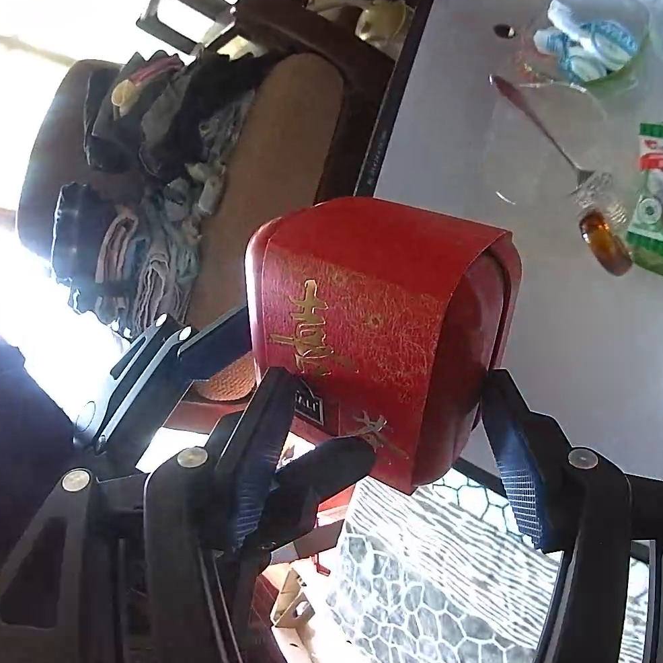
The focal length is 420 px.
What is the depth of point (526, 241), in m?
0.313
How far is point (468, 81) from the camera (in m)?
0.341
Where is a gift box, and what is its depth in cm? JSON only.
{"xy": [382, 302], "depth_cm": 9.6}
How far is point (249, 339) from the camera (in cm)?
15.3
